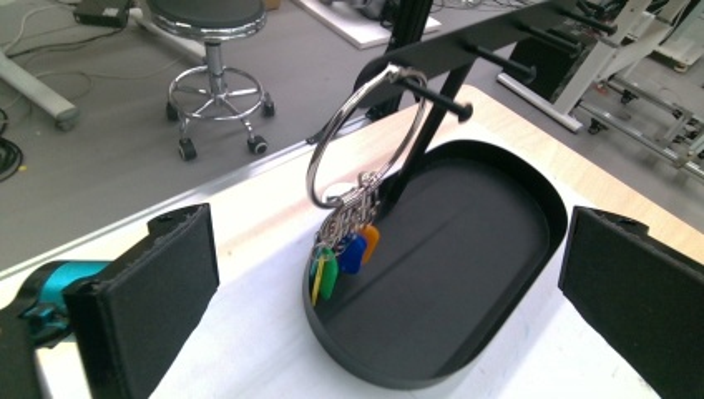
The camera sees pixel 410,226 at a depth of 34.6cm.
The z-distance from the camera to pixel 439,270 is 32.0cm.
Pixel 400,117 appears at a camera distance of 48.5cm.
